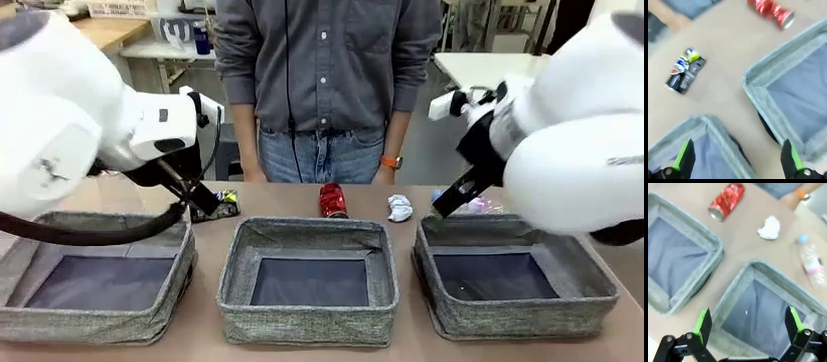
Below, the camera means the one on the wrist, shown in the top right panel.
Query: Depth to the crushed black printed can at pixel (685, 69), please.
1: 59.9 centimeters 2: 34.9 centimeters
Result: 2: 34.9 centimeters
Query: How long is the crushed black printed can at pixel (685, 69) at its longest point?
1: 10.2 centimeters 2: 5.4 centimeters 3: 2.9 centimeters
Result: 1: 10.2 centimeters
